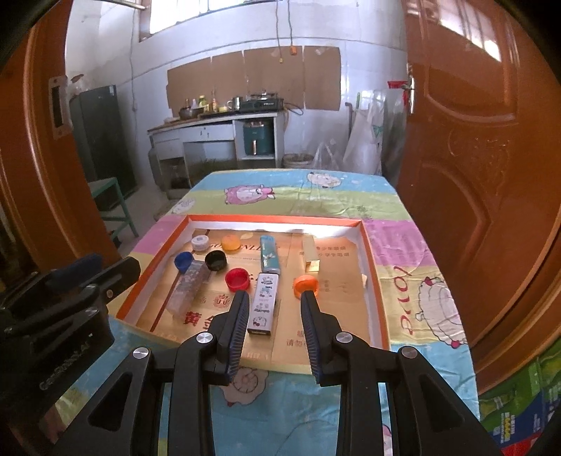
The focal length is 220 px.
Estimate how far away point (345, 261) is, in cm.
29.2
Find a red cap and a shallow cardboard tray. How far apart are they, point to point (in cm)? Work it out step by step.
Red cap: at (237, 279), depth ~ 27.1 cm
Shallow cardboard tray: at (370, 268), depth ~ 25.5 cm
Difference in the image plane ~ 16.9 cm
Depth difference = 27.1 - 25.5 = 1.6 cm
Total distance = sqrt(difference in the image plane**2 + depth difference**2) = sqrt(16.9**2 + 1.6**2) = 17.0 cm
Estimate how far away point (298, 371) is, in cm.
17.2
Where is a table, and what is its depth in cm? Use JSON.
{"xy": [403, 246], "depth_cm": 32.0}
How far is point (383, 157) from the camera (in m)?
1.384
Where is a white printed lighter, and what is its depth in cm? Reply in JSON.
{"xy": [264, 303], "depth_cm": 23.2}
